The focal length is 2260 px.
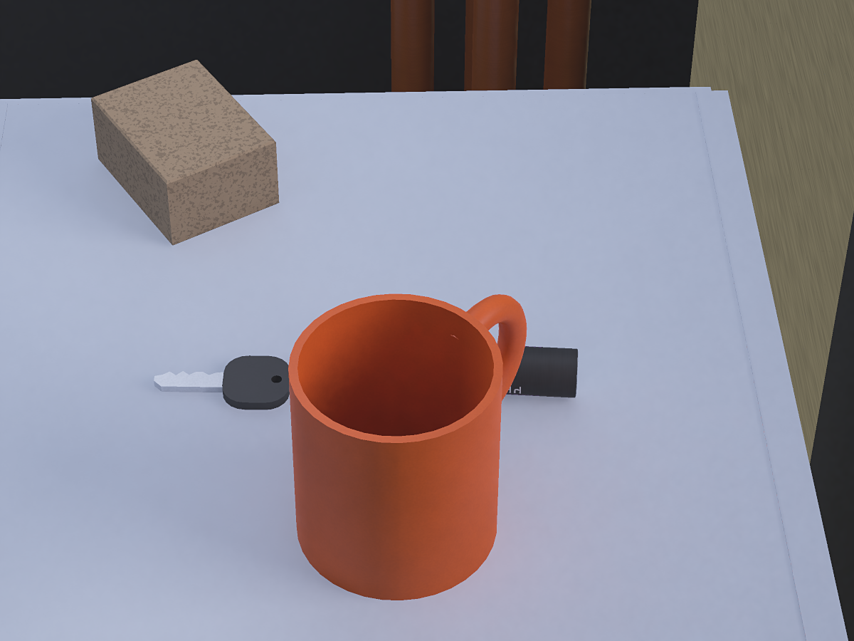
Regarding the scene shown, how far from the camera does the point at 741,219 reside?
3.000ft

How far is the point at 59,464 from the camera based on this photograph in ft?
2.670

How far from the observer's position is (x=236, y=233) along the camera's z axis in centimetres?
90.8

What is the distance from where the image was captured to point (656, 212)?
36.15 inches

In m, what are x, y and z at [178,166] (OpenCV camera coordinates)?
(-0.097, -0.061, 0.886)

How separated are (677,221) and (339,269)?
0.139 metres

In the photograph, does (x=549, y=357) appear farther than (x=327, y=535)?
Yes

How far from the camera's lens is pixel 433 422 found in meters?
0.801

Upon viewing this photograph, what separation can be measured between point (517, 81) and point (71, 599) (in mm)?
895

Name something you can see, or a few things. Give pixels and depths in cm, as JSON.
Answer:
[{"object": "mug", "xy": [408, 485], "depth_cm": 72.9}, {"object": "box", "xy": [186, 151], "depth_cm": 89.3}]

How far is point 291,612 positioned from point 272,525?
4.0cm

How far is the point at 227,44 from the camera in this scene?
157.4 cm

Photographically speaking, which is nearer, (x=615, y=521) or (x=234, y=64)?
(x=615, y=521)

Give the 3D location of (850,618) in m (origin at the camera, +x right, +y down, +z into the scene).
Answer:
(0.328, 0.231, 1.747)

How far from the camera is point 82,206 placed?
0.919 m

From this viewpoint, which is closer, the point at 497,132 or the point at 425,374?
the point at 425,374

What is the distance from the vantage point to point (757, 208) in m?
2.704

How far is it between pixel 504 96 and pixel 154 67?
65.7 cm
